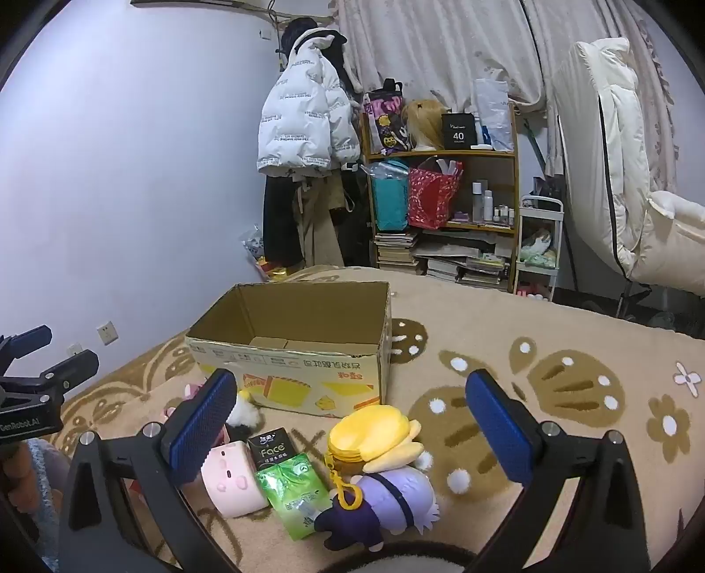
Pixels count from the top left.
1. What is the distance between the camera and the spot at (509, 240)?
about 1.032 metres
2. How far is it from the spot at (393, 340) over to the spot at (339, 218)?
about 1.024 metres
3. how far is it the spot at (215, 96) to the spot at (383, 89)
about 0.858 metres
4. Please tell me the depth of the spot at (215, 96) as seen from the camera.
about 1.009 metres
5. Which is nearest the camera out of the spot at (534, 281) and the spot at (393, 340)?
the spot at (393, 340)
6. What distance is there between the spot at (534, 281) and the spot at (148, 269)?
about 1.804 metres
